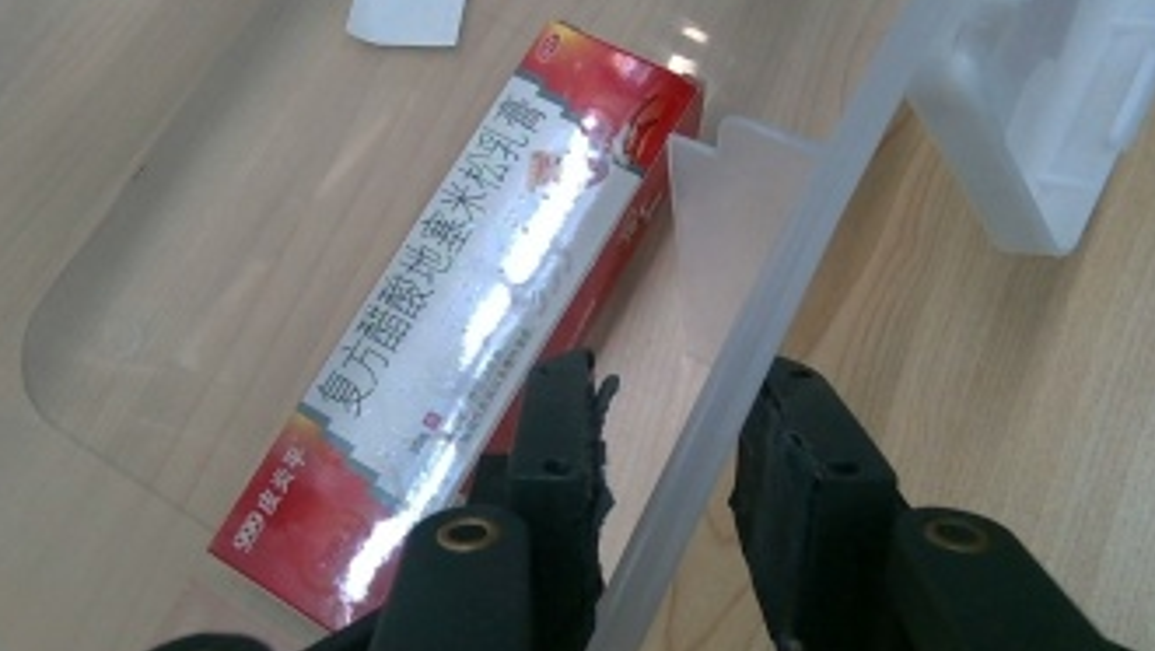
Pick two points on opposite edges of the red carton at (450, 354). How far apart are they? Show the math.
True span ~ 13.8 cm
Opposite edges: (290, 604), (640, 59)
Span in the image = sqrt((640 - 290)**2 + (604 - 59)**2) = 648 px
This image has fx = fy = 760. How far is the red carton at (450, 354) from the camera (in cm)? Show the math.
Distance from the camera = focal length * true span / span in the image = 760 * 13.8 / 648 = 16.2 cm
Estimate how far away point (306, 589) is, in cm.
15.1
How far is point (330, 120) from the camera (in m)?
0.21
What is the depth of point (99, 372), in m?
0.20
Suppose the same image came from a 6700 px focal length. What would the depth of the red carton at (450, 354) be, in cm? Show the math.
Distance from the camera = focal length * true span / span in the image = 6700 * 13.8 / 648 = 142.7 cm
